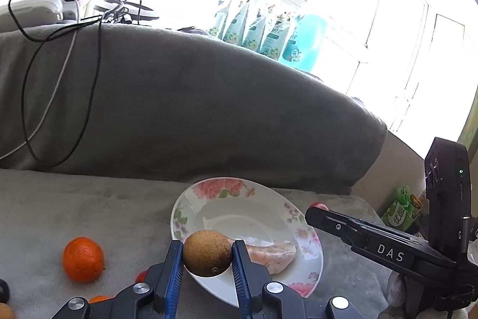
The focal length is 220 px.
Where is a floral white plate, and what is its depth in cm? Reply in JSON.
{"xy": [242, 209], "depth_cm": 28.1}
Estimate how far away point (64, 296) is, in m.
0.143
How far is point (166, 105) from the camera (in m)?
0.251
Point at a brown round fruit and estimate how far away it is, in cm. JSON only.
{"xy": [207, 251], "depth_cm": 10.4}
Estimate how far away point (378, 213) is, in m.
0.632
